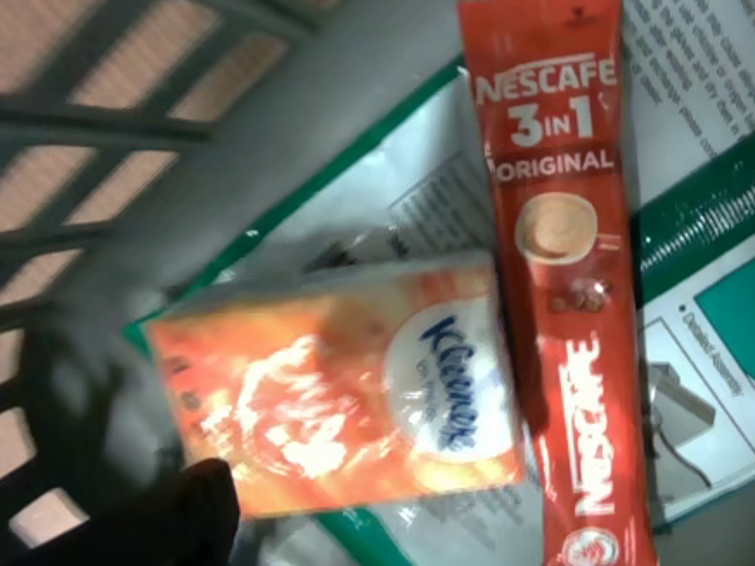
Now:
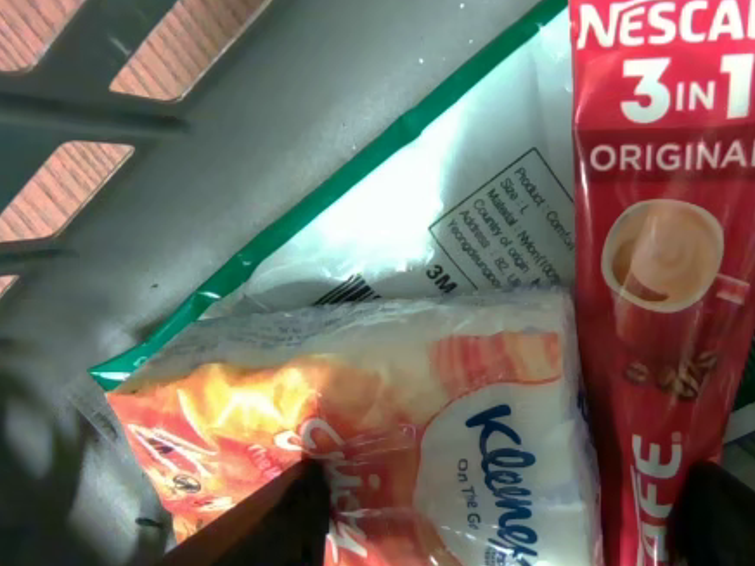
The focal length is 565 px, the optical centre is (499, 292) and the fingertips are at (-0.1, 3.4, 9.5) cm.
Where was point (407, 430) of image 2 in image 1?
[378, 340]
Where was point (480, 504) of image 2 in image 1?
[435, 396]
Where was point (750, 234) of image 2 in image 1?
[611, 207]
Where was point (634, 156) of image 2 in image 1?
[525, 168]
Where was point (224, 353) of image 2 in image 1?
[238, 297]
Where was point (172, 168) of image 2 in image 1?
[204, 170]
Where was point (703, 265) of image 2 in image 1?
[586, 230]
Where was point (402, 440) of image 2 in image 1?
[373, 348]
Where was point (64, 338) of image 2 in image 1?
[100, 304]
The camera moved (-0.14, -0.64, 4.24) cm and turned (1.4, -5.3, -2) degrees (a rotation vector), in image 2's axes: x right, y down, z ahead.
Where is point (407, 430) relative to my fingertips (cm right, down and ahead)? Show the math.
Match in image 1: (378, 340)
Lens distortion: small
Corrected for the turn = (378, 340) rotated by (-1.4, 5.3, 2) degrees = (430, 350)
Disparity in y = 350 − 430 = -80 px
Pixels from centre = 350 − 292 = 58 px
Depth = (focal length × move down − pixels from centre × move ahead) ÷ disparity = (565 × (-0.64) − 58 × 4.24) ÷ (-80) = (-361.6 − 245.92) ÷ (-80) = -607.52 ÷ (-80) = 7.6 cm
Right of the camera = (x − centre x) × depth ÷ focal length = (407 − 499) × 7.6 ÷ 565 = -1.2 cm
Down from the camera = (y − centre y) × depth ÷ focal length = (430 − 292) × 7.6 ÷ 565 = 1.9 cm
From the fingertips = (right, down, depth) − fingertips = (-1.2, 1.9, 7.6) − (-0.1, 3.4, 9.5) = (-1.1, -1.5, -1.9) cm
Between the fingers? no
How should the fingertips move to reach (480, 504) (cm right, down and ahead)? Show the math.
Match in image 1: (435, 396)
Lens distortion: small
Corrected for the turn = (435, 396) rotated by (-1.4, 5.3, 2) degrees = (484, 408)
Disparity in y = 408 − 504 = -96 px
Pixels from centre = 408 − 292 = 116 px
Depth = (focal length × move down − pixels from centre × move ahead) ÷ disparity = (565 × (-0.64) − 116 × 4.24) ÷ (-96) = (-361.6 − 491.84) ÷ (-96) = -853.44 ÷ (-96) = 8.9 cm
Right of the camera = (x − centre x) × depth ÷ focal length = (480 − 499) × 8.9 ÷ 565 = -0.3 cm
Down from the camera = (y − centre y) × depth ÷ focal length = (504 − 292) × 8.9 ÷ 565 = 3.3 cm
From the fingertips = (right, down, depth) − fingertips = (-0.3, 3.3, 8.9) − (-0.1, 3.4, 9.5) = (-0.2, -0.1, -0.6) cm
Between the fingers? yes
